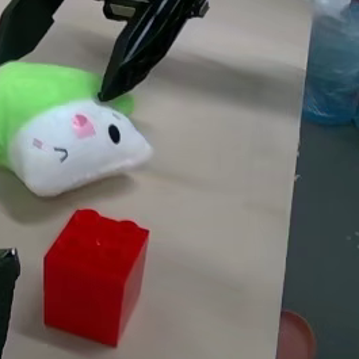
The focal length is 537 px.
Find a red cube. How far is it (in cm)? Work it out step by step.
Location: (95, 278)
Endpoints: (72, 333), (110, 218)
Apparent size = √((110 - 72)² + (333 - 218)²) = 121 px
Physical size ≈ 4.7 cm
Depth = focal length × physical size / apparent size = 537 × 4.7 / 121 = 20.9 cm
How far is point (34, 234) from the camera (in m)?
0.25
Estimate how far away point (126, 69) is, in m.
0.28
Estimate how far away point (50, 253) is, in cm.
19.6
